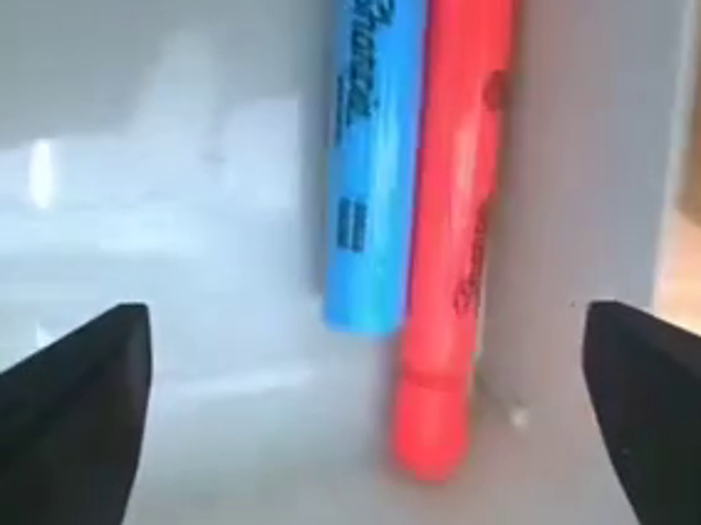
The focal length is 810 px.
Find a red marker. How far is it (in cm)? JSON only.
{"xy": [459, 186], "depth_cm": 16.0}
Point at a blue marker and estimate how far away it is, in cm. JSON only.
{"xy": [377, 26], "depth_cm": 14.7}
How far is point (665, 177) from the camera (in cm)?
13.1
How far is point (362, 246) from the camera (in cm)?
16.0
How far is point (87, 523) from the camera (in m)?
0.082
